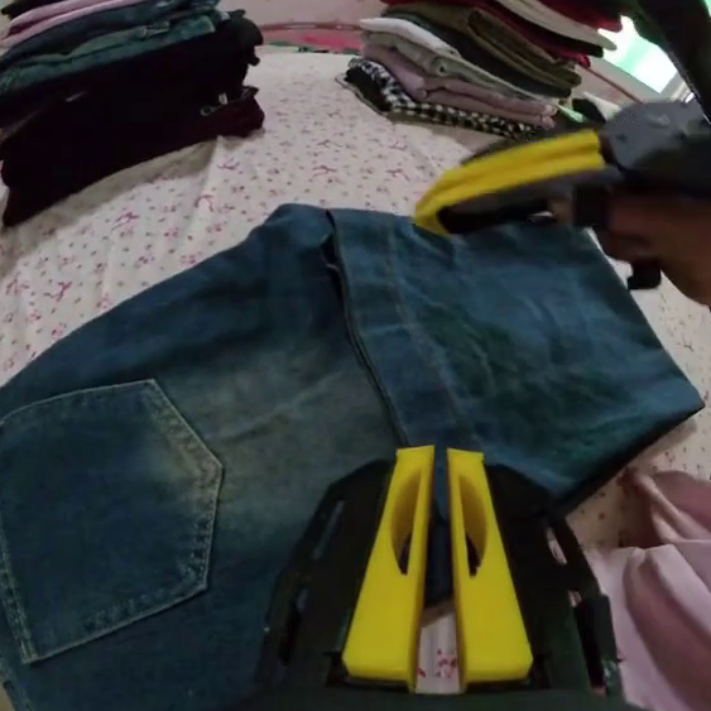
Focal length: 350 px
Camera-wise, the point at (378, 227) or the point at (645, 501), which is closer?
The point at (645, 501).
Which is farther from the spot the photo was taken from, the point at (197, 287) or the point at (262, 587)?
The point at (197, 287).
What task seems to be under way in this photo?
A pair of jeans is being folded using grippers.
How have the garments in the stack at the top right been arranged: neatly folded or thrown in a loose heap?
They are neatly folded and piled on top of each other.
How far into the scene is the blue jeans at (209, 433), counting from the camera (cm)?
22.8cm.
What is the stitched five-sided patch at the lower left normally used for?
Holding small items, as a pocket
